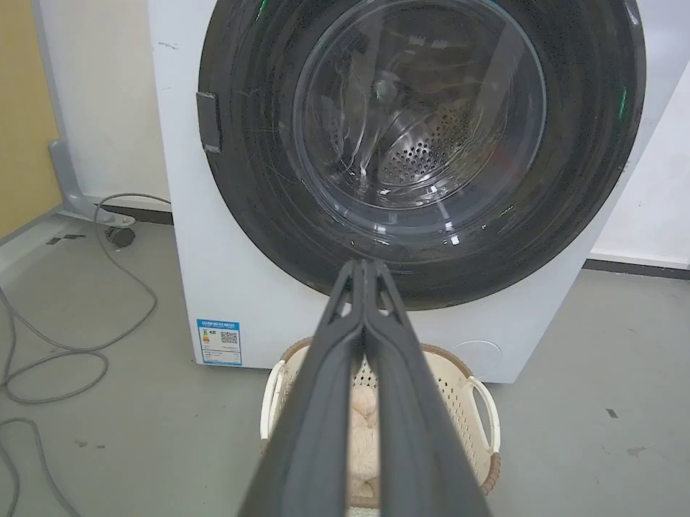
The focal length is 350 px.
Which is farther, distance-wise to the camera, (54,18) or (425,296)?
(54,18)

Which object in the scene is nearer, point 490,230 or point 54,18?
point 490,230

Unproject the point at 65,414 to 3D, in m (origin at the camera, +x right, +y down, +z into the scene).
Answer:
(-0.461, 0.258, 0.599)

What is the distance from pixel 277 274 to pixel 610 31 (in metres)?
0.502

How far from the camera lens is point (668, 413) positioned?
0.689 metres

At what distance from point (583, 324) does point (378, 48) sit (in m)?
0.909

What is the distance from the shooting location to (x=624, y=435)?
643 mm

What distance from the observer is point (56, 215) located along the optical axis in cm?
100.7

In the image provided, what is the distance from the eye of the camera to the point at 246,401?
64.7 cm

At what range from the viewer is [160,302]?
0.838 metres

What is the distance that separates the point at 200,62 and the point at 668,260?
1525mm

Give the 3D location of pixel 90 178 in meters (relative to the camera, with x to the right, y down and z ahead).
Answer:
(-0.740, -0.234, 1.054)

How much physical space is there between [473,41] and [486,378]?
0.584 metres

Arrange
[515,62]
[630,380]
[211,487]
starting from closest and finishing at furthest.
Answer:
[515,62], [211,487], [630,380]

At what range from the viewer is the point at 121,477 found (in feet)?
1.726

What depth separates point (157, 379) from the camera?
2.195ft

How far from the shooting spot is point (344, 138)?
47.8 centimetres

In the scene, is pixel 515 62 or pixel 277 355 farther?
pixel 277 355

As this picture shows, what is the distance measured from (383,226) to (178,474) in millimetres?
479

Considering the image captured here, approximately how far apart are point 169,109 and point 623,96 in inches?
20.10

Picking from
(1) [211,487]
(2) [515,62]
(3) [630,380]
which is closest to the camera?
(2) [515,62]

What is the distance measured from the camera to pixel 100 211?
3.353 ft

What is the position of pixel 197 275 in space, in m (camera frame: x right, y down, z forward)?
(-0.224, 0.026, 0.552)
